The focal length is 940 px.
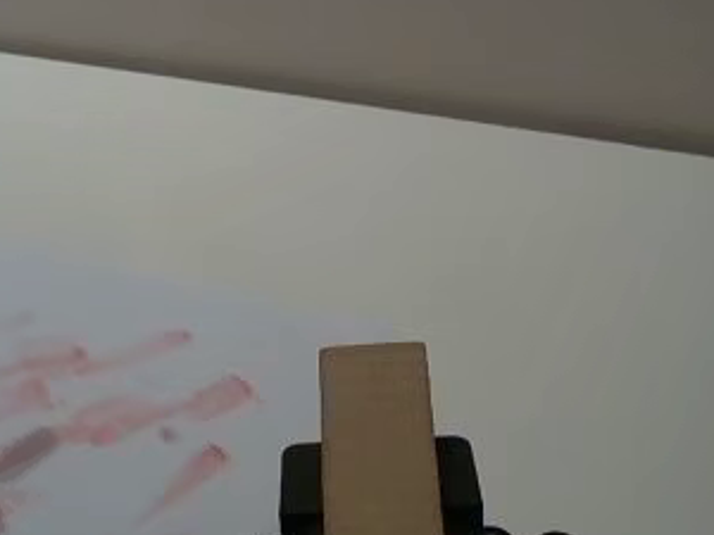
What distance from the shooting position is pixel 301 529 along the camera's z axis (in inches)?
6.05

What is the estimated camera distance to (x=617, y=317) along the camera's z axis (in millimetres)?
330

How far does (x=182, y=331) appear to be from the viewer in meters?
0.349

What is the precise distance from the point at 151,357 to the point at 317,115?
14.4cm

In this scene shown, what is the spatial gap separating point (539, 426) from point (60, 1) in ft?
1.026

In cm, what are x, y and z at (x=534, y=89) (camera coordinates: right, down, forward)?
(7.4, -7.5, 39.0)

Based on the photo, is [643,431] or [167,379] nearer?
[643,431]

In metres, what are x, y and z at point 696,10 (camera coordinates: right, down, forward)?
(0.123, -0.093, 0.336)

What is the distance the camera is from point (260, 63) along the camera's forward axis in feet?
1.440

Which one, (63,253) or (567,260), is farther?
(63,253)

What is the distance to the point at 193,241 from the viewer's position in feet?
1.244

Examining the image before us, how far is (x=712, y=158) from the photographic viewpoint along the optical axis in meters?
0.375

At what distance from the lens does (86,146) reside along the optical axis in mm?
427

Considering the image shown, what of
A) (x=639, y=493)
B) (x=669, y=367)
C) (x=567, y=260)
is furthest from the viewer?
(x=567, y=260)

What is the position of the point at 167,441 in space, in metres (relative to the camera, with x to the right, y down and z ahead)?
(-0.064, 0.058, 0.319)

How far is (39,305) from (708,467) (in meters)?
0.248

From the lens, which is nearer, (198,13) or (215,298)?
(215,298)

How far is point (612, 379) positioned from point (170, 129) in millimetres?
229

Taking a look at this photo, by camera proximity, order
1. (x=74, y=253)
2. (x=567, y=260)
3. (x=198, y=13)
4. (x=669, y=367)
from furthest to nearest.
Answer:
(x=198, y=13)
(x=74, y=253)
(x=567, y=260)
(x=669, y=367)

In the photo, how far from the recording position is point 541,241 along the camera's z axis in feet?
1.175

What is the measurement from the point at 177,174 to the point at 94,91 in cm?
8.2

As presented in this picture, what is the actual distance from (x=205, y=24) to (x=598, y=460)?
265mm

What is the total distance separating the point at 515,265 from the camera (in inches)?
13.85
